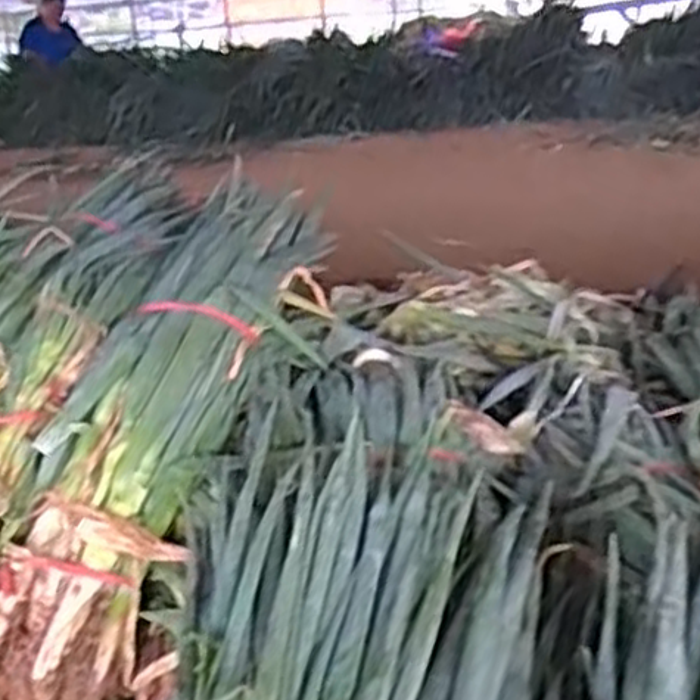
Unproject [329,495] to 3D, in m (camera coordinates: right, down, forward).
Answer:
(-0.022, 0.157, 1.020)

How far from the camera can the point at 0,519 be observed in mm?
1030

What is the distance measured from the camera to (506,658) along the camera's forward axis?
916 millimetres

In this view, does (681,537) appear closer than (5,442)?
Yes

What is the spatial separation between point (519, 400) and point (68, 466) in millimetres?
770

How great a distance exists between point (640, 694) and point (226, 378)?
64.5 centimetres

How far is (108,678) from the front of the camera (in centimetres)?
98.9

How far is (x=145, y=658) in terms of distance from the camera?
103.4cm

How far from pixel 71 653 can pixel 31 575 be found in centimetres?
9.5

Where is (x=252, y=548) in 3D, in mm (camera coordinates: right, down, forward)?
(-98, 200, 950)

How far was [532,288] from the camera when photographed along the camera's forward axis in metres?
2.044

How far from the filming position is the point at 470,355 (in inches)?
70.73

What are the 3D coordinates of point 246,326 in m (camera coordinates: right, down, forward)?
(-0.141, -0.032, 1.301)

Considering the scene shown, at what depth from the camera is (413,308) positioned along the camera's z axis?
1.895 metres

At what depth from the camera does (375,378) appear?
1.456 meters

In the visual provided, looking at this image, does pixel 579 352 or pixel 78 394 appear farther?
pixel 579 352

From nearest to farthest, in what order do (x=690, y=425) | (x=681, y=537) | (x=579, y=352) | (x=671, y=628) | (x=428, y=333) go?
(x=671, y=628) < (x=681, y=537) < (x=690, y=425) < (x=579, y=352) < (x=428, y=333)

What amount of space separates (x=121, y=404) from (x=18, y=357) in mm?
148

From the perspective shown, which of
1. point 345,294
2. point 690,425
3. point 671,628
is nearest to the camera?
point 671,628

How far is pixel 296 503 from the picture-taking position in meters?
1.005

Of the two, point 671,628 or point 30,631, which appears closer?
point 671,628

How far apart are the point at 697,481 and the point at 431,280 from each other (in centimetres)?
100.2

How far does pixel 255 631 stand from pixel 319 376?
66.2 centimetres
